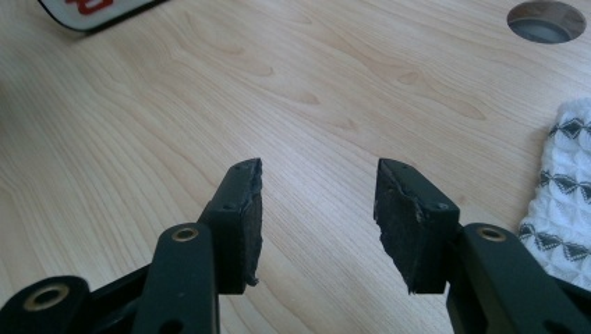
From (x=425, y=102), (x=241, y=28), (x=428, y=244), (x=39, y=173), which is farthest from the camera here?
(x=241, y=28)

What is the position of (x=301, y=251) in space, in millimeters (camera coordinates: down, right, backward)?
(49, 4, -174)

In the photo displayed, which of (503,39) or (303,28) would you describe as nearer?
(503,39)

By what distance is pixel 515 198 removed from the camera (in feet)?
0.552

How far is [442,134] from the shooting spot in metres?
0.194

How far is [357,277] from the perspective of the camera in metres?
0.163

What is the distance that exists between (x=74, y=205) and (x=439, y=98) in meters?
0.270

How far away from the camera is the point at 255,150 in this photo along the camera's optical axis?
21.3cm

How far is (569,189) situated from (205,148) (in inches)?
8.55

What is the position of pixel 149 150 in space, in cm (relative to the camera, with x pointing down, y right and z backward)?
(-1.2, -11.0, -22.9)

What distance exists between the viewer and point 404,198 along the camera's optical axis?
0.083m

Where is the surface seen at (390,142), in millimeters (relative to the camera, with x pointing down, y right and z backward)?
(-16, 63, -198)

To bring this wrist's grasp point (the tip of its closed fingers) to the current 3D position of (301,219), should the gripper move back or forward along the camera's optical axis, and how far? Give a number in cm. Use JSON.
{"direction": "forward", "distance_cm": 7.1}

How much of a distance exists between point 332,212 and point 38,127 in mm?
268

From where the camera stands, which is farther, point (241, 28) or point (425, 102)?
point (241, 28)

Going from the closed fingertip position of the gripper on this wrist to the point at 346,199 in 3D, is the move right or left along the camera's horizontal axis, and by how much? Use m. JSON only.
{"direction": "right", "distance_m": 0.023}

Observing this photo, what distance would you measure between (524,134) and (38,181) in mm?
346

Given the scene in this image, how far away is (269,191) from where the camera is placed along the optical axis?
0.196 metres

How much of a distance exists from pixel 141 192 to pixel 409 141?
186 millimetres

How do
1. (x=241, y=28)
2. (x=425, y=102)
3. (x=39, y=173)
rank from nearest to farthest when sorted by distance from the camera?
1. (x=425, y=102)
2. (x=39, y=173)
3. (x=241, y=28)

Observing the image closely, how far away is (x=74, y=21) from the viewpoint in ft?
1.005

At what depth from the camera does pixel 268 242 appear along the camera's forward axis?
0.590 ft

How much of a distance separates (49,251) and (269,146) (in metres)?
0.164

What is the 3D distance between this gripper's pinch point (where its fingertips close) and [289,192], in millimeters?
82

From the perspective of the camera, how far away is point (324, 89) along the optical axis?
0.229 metres

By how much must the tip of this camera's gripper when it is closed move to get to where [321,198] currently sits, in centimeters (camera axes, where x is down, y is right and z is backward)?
(1.3, 0.8, -7.5)

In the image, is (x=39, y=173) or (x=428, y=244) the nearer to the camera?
(x=428, y=244)
